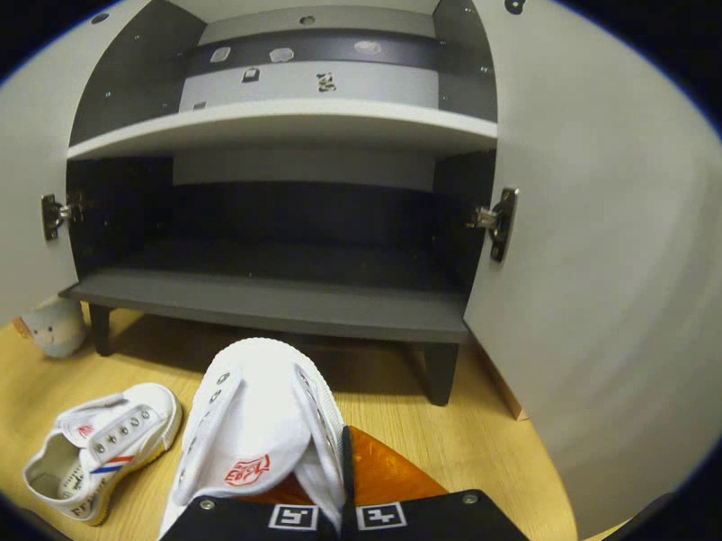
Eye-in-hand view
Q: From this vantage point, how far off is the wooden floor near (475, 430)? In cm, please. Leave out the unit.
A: 25.5
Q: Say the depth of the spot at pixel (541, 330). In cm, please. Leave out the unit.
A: 15.4
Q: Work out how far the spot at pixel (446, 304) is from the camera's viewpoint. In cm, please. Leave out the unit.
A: 28.8
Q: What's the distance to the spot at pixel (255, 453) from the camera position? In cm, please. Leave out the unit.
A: 8.9
